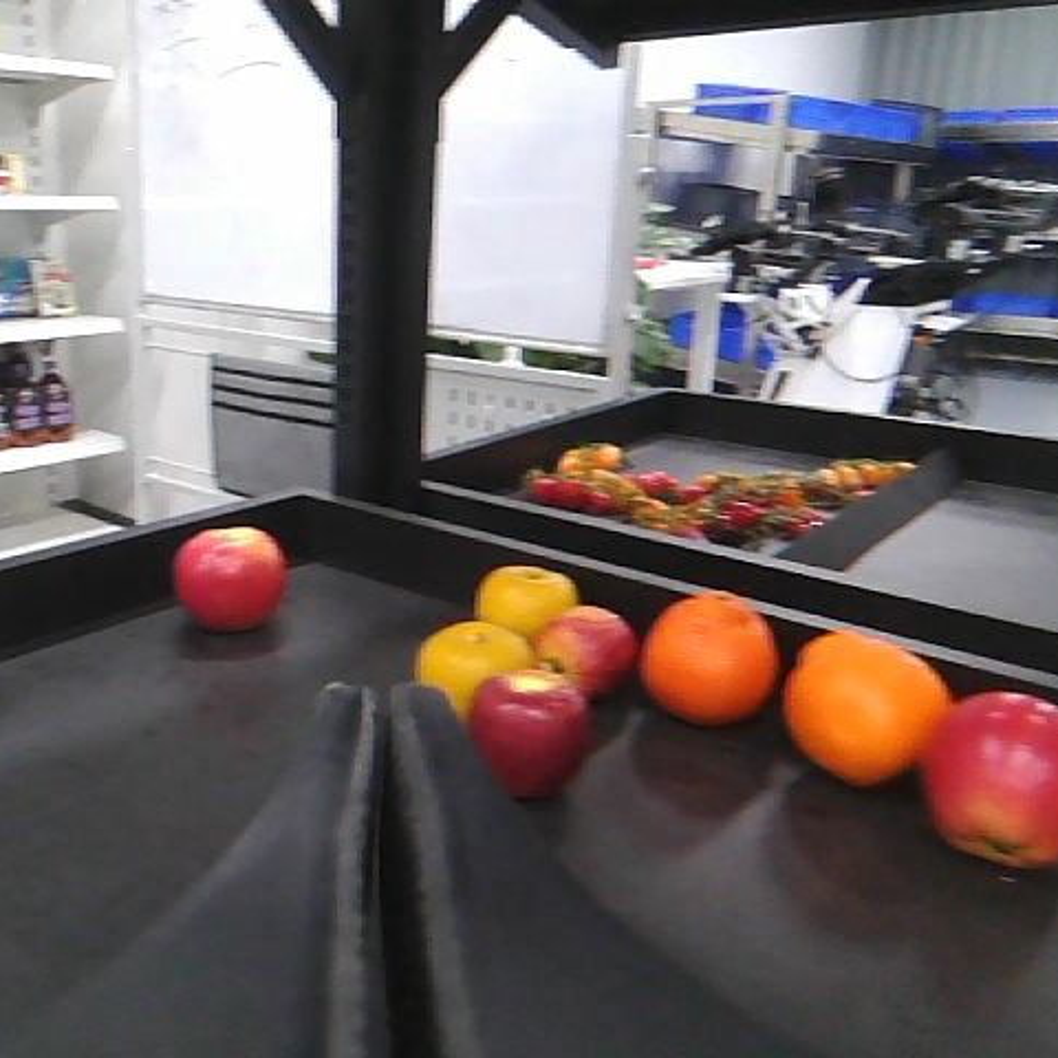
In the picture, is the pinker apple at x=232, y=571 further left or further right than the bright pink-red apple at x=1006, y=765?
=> left
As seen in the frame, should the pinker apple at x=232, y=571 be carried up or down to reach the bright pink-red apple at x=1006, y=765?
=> down
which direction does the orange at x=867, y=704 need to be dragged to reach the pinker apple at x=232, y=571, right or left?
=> left
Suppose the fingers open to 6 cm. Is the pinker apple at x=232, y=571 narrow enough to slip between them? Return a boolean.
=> false
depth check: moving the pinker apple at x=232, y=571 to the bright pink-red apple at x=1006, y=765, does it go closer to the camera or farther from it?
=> closer
